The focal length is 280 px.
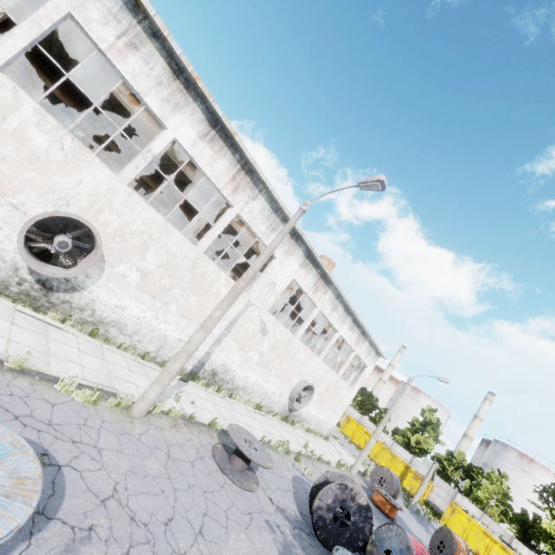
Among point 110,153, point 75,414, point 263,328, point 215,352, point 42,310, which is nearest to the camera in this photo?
point 75,414

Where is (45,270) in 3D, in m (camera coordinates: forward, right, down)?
(9.07, -7.58, -0.24)

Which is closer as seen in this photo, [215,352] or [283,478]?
[283,478]

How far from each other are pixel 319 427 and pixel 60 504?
2410 cm

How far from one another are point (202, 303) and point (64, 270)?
18.9 feet

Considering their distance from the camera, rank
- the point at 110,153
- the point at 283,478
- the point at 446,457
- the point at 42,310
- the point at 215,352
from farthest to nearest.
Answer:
the point at 446,457 > the point at 110,153 > the point at 215,352 > the point at 283,478 > the point at 42,310

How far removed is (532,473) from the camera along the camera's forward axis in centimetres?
5247

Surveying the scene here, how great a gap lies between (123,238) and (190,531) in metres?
9.39

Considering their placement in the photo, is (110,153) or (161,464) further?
(110,153)

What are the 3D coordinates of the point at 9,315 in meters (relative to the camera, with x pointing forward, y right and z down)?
(8.30, -8.02, 1.13)

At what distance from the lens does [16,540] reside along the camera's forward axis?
3.80 meters

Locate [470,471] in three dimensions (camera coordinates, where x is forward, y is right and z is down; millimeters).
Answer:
(38750, 26943, 27064)

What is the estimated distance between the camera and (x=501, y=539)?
28062mm

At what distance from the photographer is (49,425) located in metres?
5.86

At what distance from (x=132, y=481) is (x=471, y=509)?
1786 inches

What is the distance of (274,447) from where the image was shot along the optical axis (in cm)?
1452

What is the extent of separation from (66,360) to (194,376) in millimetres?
7359

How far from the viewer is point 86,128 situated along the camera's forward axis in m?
23.0

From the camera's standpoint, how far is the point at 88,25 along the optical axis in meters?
8.38

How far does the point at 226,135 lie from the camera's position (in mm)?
11961

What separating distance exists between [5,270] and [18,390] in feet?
16.4

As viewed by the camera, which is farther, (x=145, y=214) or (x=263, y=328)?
(x=263, y=328)

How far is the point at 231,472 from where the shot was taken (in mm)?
9211
